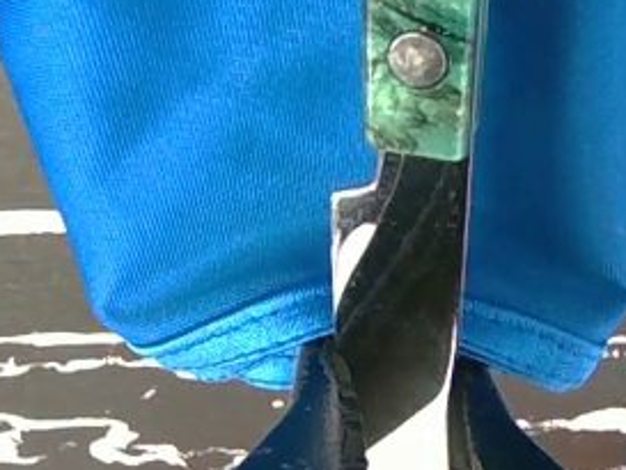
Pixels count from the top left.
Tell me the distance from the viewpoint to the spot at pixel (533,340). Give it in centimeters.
13.4

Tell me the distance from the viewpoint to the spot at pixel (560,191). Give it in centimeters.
12.0

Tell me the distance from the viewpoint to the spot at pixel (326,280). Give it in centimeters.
12.9

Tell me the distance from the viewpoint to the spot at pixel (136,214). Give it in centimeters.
13.0

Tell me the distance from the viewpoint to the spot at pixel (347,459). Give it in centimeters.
9.3

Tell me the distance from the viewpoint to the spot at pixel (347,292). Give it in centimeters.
11.7

